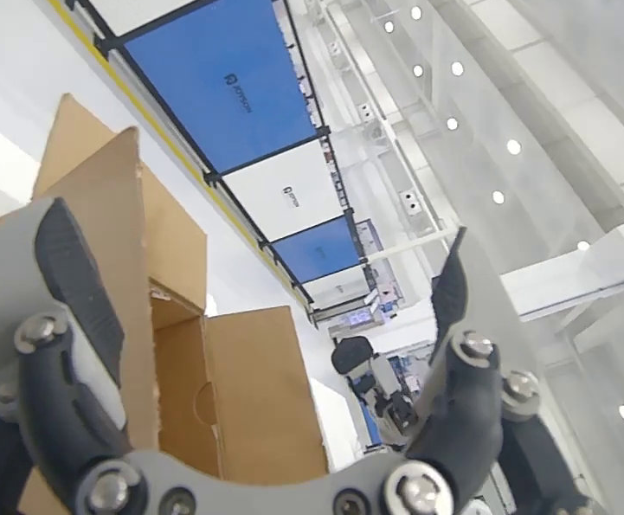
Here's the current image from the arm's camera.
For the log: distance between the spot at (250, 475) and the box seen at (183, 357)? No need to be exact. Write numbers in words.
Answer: sixteen centimetres
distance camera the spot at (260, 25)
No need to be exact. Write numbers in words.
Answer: two hundred thirty-seven centimetres
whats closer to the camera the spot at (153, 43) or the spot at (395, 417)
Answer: the spot at (395, 417)
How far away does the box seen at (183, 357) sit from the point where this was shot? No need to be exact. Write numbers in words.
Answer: fifty-three centimetres
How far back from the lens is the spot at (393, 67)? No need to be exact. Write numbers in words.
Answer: seven hundred thirty-three centimetres
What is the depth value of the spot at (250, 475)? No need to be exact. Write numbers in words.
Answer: forty-six centimetres
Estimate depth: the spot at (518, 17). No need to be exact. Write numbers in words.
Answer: five hundred thirty-two centimetres
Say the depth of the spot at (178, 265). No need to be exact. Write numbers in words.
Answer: fifty centimetres
